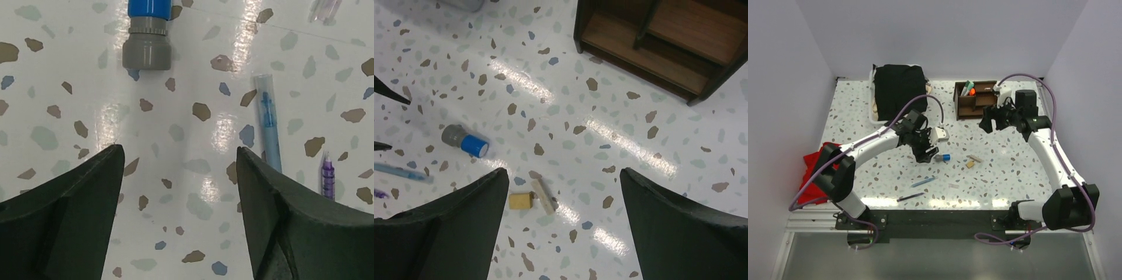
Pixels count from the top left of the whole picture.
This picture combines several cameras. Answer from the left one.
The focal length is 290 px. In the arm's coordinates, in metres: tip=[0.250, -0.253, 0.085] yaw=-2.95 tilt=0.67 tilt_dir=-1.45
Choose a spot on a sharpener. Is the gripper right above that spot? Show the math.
Sharpener: at (147, 19)
Going straight down, the gripper lands at: (177, 117)
Gap right in the picture ≈ -0.019 m
Gap up in the picture ≈ 0.070 m
Picture right, in the arm's axes = (cos(yaw), sin(yaw)) = (cos(-2.95), sin(-2.95)) = (-0.982, -0.190)
Picture up, in the arm's axes = (-sin(yaw), cos(yaw)) = (0.190, -0.982)
Move = gap right × picture right + gap up × picture up = -0.019 × (-0.982, -0.190) + 0.070 × (0.190, -0.982) = (0.032, -0.065) m
Target = tip + move = (0.250, -0.253) + (0.032, -0.065) = (0.282, -0.318) m
Length of the move = √(0.032² + (-0.065)²) = 0.072 m
Lined up (within 0.02 m)? 0.072 ≥ 0.02, so no
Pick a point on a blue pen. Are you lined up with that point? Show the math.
Blue pen: at (269, 124)
Going straight down, the gripper lands at: (177, 117)
Gap right in the picture ≈ 0.069 m
Gap up in the picture ≈ -0.003 m
Picture right, in the arm's axes = (cos(yaw), sin(yaw)) = (cos(-2.95), sin(-2.95)) = (-0.982, -0.190)
Picture up, in the arm's axes = (-sin(yaw), cos(yaw)) = (0.190, -0.982)
Move = gap right × picture right + gap up × picture up = 0.069 × (-0.982, -0.190) + (-0.003) × (0.190, -0.982) = (-0.068, -0.010) m
Target = tip + move = (0.250, -0.253) + (-0.068, -0.010) = (0.182, -0.263) m
Length of the move = √((-0.068)² + (-0.010)²) = 0.069 m
Lined up (within 0.02 m)? 0.069 ≥ 0.02, so no
